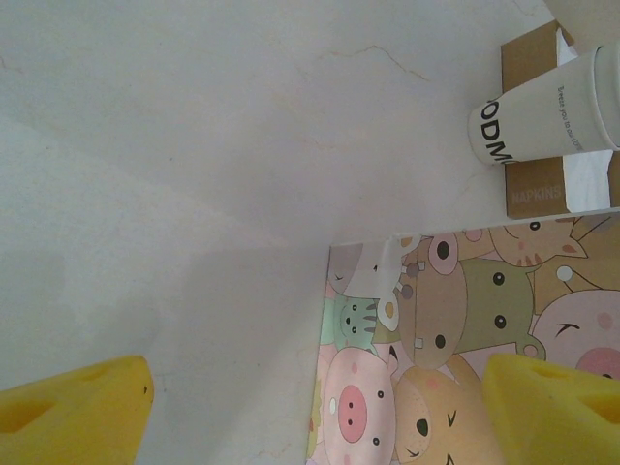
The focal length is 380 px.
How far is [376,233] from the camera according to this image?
286 millimetres

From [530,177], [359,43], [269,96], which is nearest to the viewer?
[269,96]

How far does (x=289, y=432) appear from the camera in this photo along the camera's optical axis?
22.7cm

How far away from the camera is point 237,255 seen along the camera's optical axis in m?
0.218

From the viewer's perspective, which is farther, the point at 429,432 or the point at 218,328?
the point at 218,328

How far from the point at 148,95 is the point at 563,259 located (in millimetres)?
203

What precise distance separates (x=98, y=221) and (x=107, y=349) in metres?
0.059

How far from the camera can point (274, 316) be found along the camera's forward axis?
0.228 metres

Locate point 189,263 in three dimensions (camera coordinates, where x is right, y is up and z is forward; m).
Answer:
(-0.064, -0.017, 0.201)

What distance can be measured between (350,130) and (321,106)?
2.9 centimetres

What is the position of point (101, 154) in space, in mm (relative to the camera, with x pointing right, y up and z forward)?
(-100, 37, 181)

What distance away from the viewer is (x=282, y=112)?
0.806 ft

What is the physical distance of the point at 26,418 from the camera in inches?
2.85

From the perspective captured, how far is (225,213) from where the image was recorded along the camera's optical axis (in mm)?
216

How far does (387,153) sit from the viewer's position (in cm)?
30.3

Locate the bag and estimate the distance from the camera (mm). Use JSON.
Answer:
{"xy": [534, 186], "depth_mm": 389}

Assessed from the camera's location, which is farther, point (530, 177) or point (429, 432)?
point (530, 177)

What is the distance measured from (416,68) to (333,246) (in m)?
0.190
